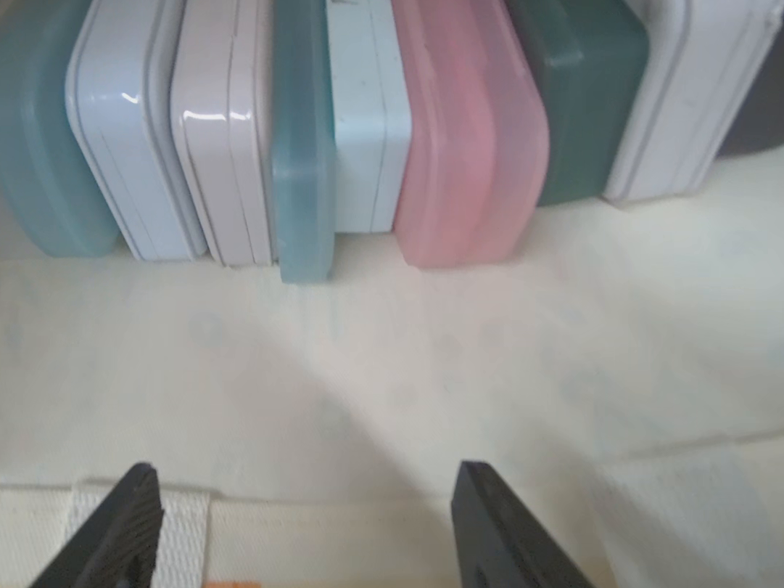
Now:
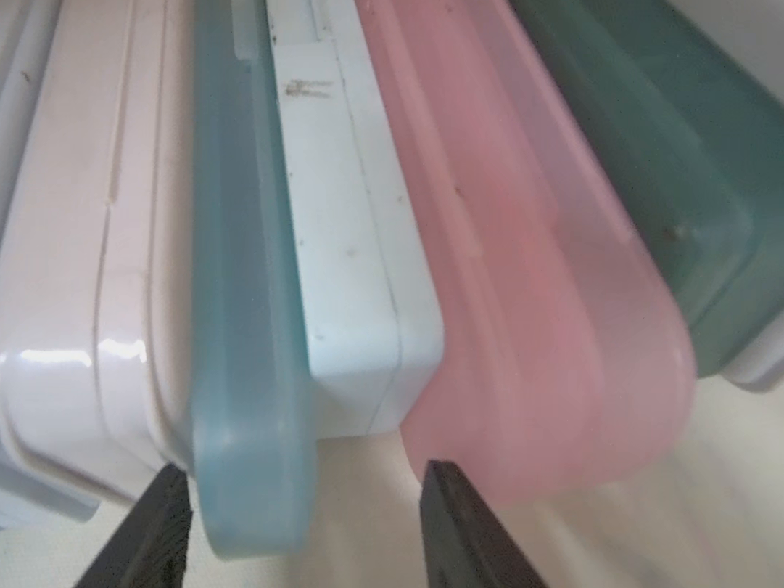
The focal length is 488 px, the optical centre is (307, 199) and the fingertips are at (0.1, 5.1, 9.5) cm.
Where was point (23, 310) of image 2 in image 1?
[191, 80]
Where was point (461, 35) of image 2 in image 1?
out of view
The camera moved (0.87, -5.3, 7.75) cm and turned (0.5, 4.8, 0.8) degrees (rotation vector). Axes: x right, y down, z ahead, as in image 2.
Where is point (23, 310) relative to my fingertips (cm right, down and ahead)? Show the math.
Match in image 1: (191, 80)
Lens distortion: small, but non-square pixels can throw off triangulation
Depth by eye ≈ 8.2 cm
Right of the camera ≈ -4.8 cm
Down from the camera ≈ 1.7 cm
Offset = (right, down, depth) − fingertips = (-4.8, 1.7, 8.2) − (0.1, 5.1, 9.5) = (-4.9, -3.4, -1.3) cm
Between the fingers? no
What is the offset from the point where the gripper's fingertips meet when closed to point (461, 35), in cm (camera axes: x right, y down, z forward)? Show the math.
Match in image 1: out of view, so can't triangulate
Depth by eye ≈ 12.7 cm
Right of the camera ≈ 4.0 cm
Down from the camera ≈ -4.0 cm
Offset = (right, down, depth) − fingertips = (4.0, -4.0, 12.7) − (0.1, 5.1, 9.5) = (3.9, -9.1, 3.2) cm
Between the fingers? no
